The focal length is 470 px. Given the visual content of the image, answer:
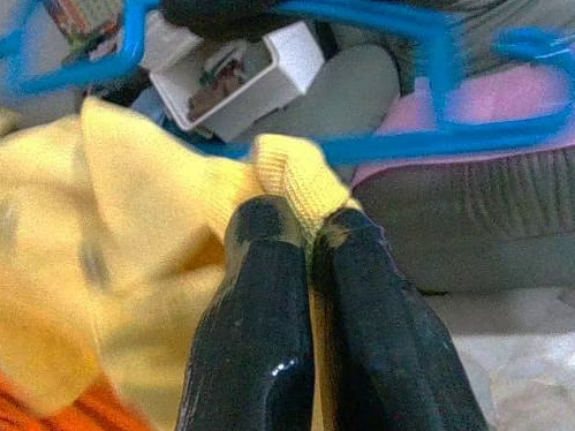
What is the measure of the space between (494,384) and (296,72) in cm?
84.2

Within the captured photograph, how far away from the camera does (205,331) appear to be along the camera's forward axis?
0.06m

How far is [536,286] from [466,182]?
31.7cm

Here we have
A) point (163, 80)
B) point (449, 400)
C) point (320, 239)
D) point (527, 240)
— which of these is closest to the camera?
point (449, 400)

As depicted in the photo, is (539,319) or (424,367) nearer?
(424,367)

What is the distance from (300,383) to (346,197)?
1.79 inches

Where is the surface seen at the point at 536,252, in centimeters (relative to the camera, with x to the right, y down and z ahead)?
(48.3, 7.3, 91.5)

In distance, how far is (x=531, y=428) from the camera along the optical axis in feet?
2.81

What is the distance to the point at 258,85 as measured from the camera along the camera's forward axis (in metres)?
1.18

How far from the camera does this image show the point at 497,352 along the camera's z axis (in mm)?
982

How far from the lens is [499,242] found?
91.4 centimetres

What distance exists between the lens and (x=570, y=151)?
772 mm

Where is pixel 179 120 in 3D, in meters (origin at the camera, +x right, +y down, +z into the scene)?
(-0.294, -0.257, 1.240)

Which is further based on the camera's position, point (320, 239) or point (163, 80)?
point (163, 80)

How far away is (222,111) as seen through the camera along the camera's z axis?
1.23 meters

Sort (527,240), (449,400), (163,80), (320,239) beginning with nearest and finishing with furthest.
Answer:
1. (449,400)
2. (320,239)
3. (527,240)
4. (163,80)

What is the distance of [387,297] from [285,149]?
47mm

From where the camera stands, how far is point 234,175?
10.9 centimetres

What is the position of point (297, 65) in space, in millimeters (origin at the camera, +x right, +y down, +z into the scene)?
(27, -393, 1200)

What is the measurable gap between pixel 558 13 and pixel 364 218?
123.4 centimetres

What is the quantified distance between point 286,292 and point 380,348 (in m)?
0.01

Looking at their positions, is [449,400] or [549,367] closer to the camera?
[449,400]

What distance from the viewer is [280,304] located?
63 millimetres
